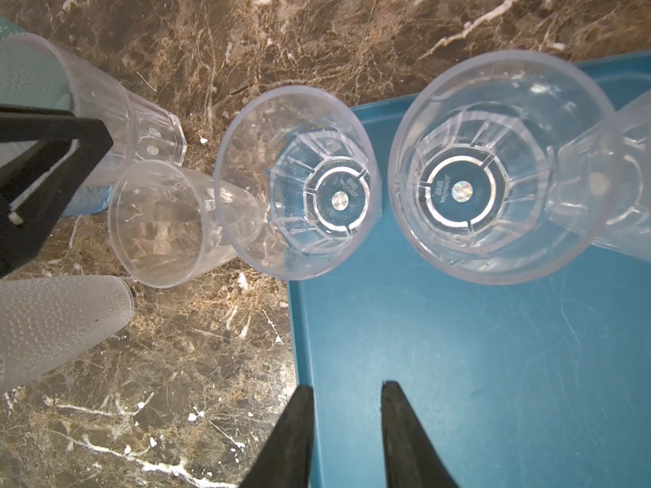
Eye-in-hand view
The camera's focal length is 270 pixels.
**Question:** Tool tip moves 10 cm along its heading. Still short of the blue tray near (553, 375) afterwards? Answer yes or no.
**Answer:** no

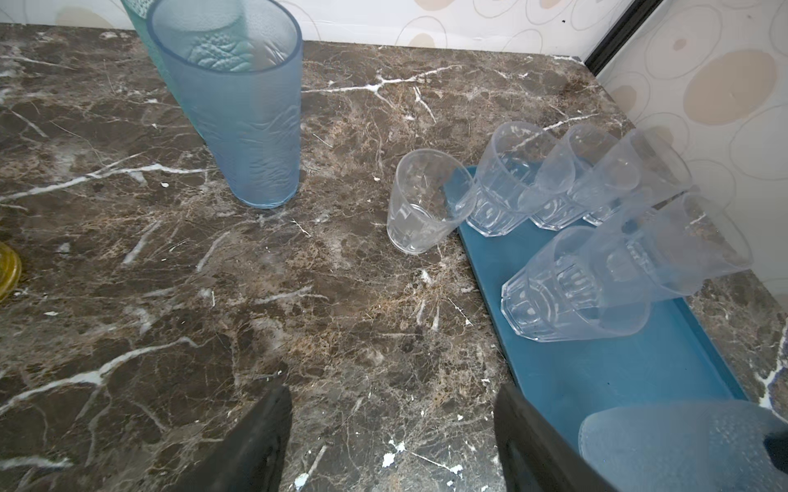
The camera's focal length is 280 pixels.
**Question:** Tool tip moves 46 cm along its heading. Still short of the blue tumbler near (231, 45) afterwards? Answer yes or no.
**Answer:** no

